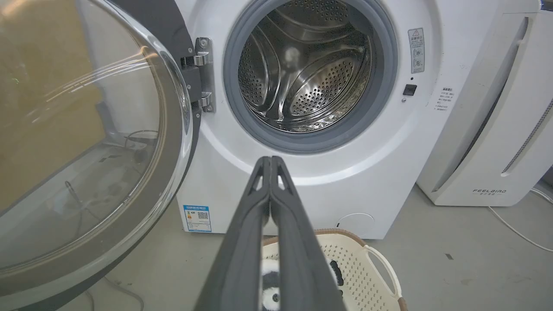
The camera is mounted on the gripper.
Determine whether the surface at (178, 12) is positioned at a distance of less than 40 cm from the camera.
yes
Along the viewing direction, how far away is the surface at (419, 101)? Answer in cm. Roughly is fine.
43 cm
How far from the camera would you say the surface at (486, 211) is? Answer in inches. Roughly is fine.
32 in
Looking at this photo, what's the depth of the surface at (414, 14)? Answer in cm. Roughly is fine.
35 cm
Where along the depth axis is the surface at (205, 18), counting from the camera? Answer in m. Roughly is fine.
0.36 m
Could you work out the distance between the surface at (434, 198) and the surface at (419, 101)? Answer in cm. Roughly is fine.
58 cm
